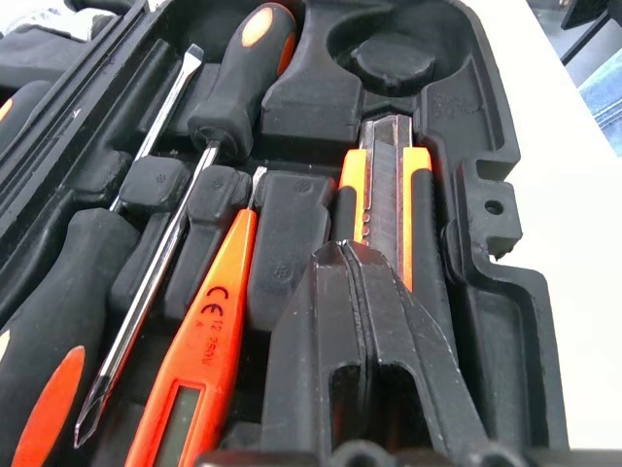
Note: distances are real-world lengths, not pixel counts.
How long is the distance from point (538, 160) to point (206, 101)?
130 mm

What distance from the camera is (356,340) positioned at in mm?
60

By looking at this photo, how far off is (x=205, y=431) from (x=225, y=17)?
180 mm

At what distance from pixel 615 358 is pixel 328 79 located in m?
0.130

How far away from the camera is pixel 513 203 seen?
10.4cm

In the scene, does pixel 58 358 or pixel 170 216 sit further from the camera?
pixel 170 216

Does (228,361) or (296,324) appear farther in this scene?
(228,361)

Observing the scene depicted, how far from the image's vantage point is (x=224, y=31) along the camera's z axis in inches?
7.06

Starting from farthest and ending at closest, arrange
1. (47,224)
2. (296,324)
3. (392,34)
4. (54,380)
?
(392,34) > (47,224) > (54,380) > (296,324)

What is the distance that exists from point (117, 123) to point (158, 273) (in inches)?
2.63

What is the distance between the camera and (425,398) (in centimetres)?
5.4

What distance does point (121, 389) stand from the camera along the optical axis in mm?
94

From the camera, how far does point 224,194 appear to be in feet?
0.381

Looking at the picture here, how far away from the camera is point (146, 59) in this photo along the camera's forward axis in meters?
0.158

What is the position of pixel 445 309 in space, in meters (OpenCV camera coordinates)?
(0.033, 0.018, 0.095)

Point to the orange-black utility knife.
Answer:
(386,208)

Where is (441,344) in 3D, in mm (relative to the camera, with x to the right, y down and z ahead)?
(22, 18, 64)

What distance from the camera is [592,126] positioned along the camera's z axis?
160 mm
